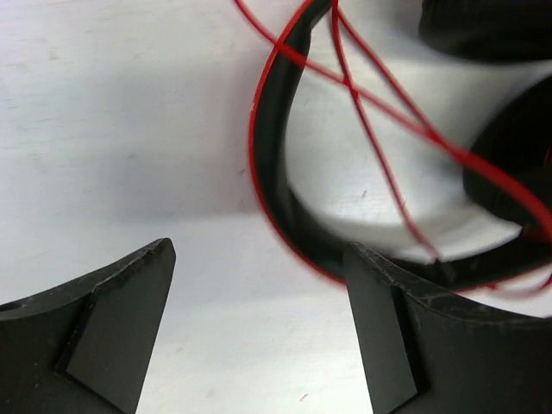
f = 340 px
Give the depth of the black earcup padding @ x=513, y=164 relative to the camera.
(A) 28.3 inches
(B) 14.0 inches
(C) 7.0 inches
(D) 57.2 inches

(C) 7.0 inches

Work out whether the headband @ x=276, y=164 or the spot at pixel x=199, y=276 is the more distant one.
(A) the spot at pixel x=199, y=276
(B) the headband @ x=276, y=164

(A) the spot at pixel x=199, y=276

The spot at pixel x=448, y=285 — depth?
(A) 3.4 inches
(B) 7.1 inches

(B) 7.1 inches

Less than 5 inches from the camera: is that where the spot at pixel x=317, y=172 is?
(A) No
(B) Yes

(A) No

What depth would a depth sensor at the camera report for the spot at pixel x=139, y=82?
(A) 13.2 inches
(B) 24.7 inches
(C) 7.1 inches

(C) 7.1 inches

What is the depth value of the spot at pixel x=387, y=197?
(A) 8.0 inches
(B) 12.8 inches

(A) 8.0 inches

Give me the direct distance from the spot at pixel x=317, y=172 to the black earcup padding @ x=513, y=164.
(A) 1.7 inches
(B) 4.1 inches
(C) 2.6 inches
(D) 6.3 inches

(B) 4.1 inches

